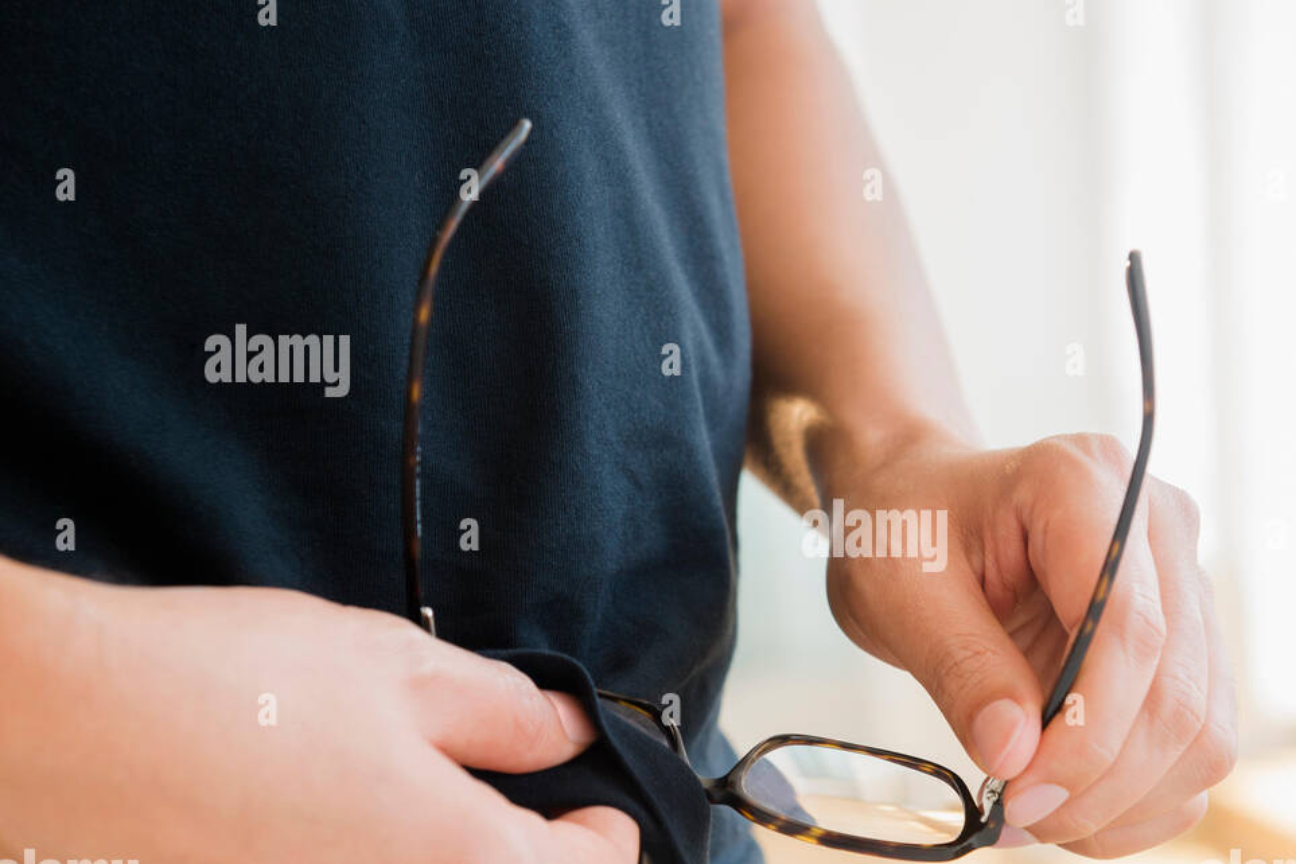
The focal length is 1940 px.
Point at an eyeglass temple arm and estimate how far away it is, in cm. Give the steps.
Location: (1121, 529)
Endpoints: (991, 813), (1137, 250)
Span in the image = √((1137 - 991)² + (813 - 250)²) = 582 px
Actual span ≈ 12.5 cm
Depth = focal length · actual span / span in the image = 1940 · 12.5 / 582 = 41.7 cm
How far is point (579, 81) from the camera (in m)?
0.443
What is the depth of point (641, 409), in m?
0.455
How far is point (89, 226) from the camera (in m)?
0.401
